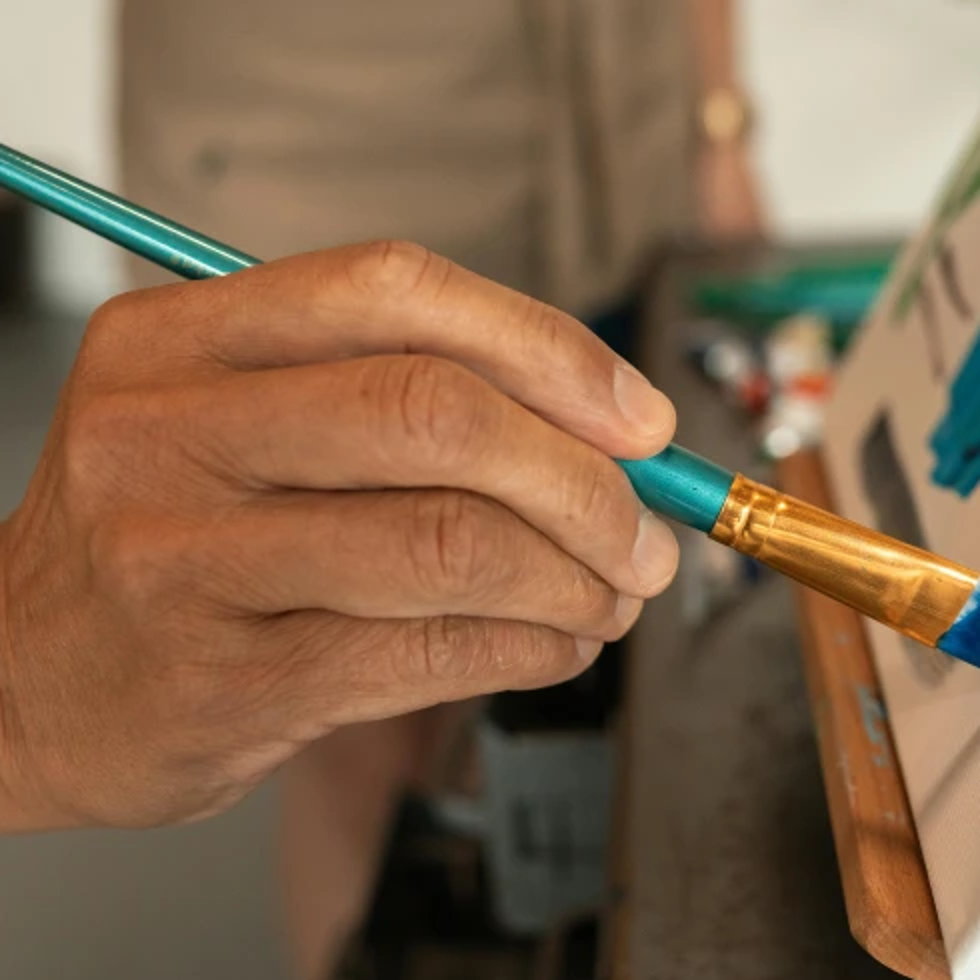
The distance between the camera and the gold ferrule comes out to 9.0 inches.
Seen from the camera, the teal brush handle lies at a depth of 9.3 inches.
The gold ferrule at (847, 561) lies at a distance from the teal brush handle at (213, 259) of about 4.7 inches.
